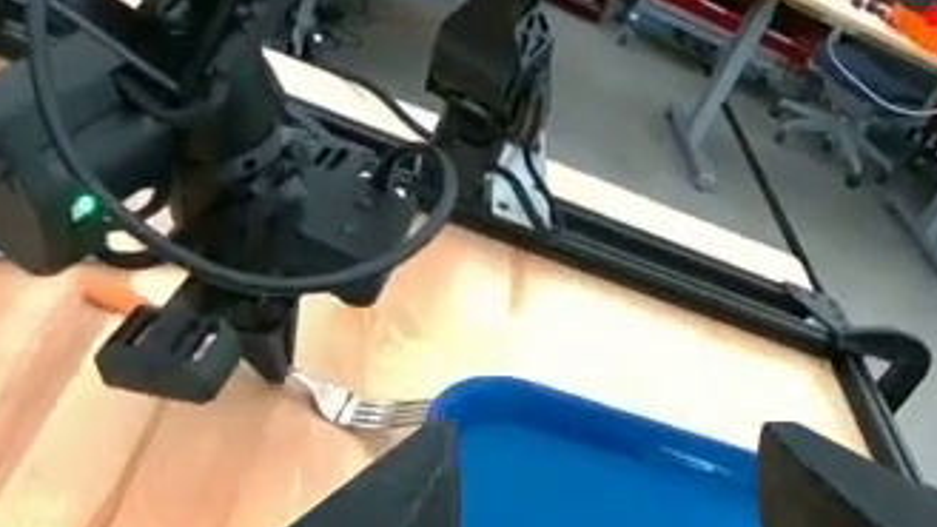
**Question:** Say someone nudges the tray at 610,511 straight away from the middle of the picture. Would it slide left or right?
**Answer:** right

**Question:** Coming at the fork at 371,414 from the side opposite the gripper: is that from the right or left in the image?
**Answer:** left

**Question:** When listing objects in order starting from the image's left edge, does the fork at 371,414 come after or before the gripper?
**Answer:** before

